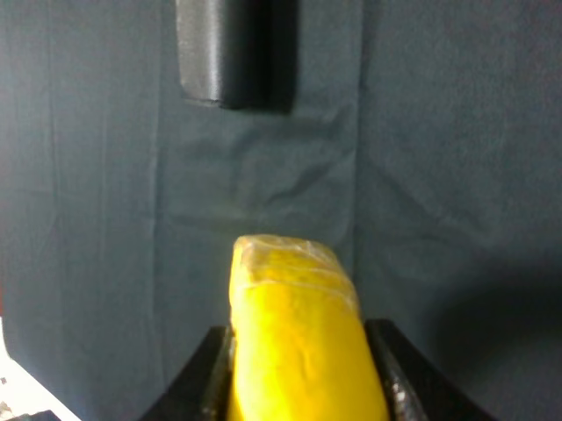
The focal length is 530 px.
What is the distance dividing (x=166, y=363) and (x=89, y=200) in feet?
0.557

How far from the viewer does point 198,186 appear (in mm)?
381

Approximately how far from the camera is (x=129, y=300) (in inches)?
18.27

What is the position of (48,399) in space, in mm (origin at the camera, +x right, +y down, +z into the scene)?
(-261, 210, 604)

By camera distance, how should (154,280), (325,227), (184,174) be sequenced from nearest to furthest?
1. (325,227)
2. (184,174)
3. (154,280)

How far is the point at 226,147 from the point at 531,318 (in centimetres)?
20.8

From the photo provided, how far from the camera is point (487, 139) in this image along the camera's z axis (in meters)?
0.241

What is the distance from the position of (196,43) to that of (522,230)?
0.648 feet

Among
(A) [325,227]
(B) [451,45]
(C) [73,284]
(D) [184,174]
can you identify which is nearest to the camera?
(B) [451,45]

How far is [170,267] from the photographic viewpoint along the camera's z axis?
0.416 meters

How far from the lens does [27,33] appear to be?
0.557 metres

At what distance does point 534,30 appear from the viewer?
0.225 m

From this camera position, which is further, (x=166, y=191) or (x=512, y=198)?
(x=166, y=191)

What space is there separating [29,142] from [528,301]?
1.722 ft

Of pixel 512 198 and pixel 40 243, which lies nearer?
pixel 512 198

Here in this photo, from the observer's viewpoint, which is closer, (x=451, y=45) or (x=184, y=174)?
(x=451, y=45)

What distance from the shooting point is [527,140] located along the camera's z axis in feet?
0.752

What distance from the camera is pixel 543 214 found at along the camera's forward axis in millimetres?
226

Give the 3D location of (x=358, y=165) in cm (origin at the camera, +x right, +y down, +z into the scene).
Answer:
(4.1, -2.5, 28.7)

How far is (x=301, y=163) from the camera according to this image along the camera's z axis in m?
0.309

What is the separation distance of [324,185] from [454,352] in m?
0.109

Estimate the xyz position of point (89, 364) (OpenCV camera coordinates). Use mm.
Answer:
(-190, 150, 529)

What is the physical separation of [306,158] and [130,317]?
0.812ft
